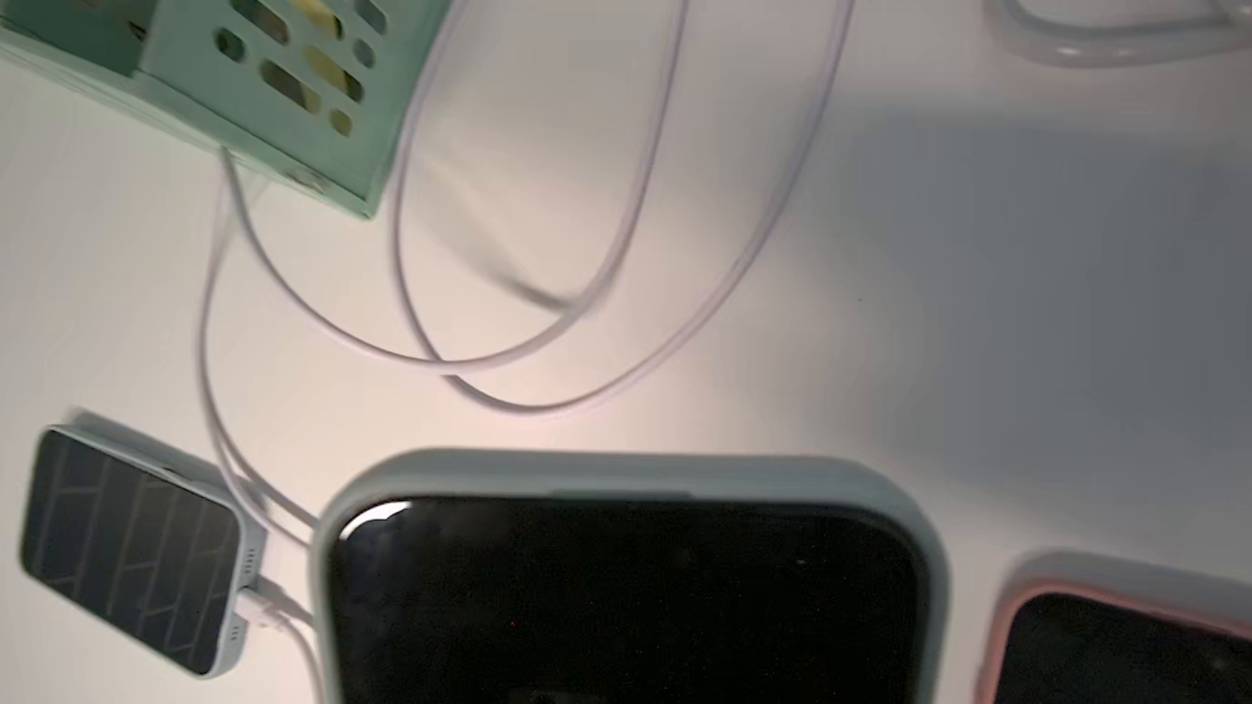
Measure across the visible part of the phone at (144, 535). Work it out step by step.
Actual span ≈ 7.6 cm
Opposite edges: (107, 622), (173, 467)
Span in pixels = √((173 − 107)² + (622 − 467)²) = 168 px
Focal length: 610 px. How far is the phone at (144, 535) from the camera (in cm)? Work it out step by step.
Distance from the camera = focal length × actual span ÷ span in pixels = 610 × 7.6 ÷ 168 = 27.6 cm
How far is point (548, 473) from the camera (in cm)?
6.4
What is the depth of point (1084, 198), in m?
0.168
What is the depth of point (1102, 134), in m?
0.168
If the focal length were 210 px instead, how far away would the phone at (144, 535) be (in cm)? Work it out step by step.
Distance from the camera = focal length × actual span ÷ span in pixels = 210 × 7.6 ÷ 168 = 9.5 cm
